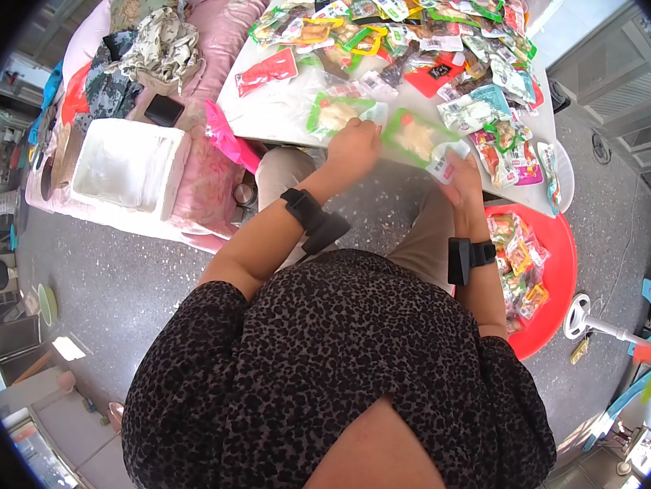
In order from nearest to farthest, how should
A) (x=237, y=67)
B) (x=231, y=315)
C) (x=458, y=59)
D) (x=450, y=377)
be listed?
1. (x=450, y=377)
2. (x=231, y=315)
3. (x=458, y=59)
4. (x=237, y=67)

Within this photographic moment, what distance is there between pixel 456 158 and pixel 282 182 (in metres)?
0.31

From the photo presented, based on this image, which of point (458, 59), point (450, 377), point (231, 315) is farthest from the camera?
point (458, 59)

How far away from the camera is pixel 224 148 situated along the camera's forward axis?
1.470ft

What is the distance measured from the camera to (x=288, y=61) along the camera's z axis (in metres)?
0.40

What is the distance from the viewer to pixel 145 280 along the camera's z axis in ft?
3.19

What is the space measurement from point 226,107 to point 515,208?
1068 mm

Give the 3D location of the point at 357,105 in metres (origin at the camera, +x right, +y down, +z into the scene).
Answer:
(0.056, -0.256, 0.406)

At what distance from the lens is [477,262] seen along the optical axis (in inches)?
12.86

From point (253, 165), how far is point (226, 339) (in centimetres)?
46.1

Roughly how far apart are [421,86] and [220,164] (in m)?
0.53

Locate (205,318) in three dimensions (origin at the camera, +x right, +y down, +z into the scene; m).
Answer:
(-0.104, 0.063, 0.190)

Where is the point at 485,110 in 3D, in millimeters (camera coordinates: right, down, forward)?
(309, -265, 360)

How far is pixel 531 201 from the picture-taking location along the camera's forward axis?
15.25 inches

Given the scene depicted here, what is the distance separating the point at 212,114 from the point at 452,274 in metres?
0.55

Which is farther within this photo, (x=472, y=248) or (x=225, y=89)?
(x=225, y=89)

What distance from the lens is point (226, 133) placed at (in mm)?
438

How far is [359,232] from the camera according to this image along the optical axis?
886mm

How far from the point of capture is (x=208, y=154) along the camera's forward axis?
0.55 meters

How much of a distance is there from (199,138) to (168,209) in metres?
0.18

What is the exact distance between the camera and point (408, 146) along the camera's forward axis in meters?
0.37

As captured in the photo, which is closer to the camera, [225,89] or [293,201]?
[293,201]

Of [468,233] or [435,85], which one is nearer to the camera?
[468,233]
